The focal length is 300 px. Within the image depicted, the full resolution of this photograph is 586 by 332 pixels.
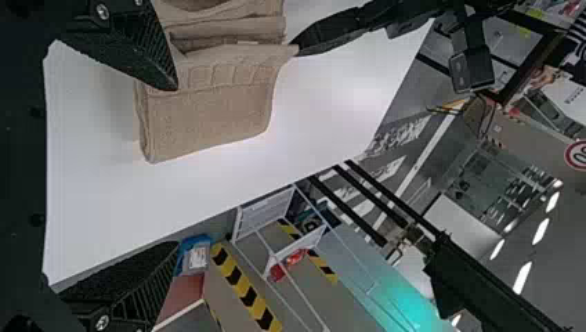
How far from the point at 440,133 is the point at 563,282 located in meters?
3.330

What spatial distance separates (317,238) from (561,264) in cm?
593.1

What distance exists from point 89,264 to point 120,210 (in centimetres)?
10.2

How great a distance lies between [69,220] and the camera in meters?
0.371

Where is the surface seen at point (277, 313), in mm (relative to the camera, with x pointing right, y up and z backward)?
(-140, -1016, -2043)

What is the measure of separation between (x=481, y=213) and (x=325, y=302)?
9.649m

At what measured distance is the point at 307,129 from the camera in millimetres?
622

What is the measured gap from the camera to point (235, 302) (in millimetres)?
2253

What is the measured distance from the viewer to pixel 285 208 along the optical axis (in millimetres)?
2591

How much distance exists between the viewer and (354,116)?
73.3cm

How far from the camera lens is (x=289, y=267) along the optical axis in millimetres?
2160

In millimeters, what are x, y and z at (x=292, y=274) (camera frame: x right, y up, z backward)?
(-41, -855, -2333)

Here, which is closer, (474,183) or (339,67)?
(339,67)

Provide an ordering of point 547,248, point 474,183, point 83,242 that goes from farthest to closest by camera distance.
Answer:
point 474,183
point 547,248
point 83,242

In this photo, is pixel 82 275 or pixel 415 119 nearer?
pixel 82 275

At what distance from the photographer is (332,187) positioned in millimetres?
3364

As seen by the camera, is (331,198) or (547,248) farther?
(547,248)

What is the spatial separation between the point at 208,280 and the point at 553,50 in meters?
2.724

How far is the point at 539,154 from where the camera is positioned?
6790 mm

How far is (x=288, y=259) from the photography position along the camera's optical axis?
2.115 m

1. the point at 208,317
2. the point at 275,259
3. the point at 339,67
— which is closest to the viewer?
the point at 339,67

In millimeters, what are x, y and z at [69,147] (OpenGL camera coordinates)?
(-244, 19, -319)

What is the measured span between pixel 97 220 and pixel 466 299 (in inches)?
81.42
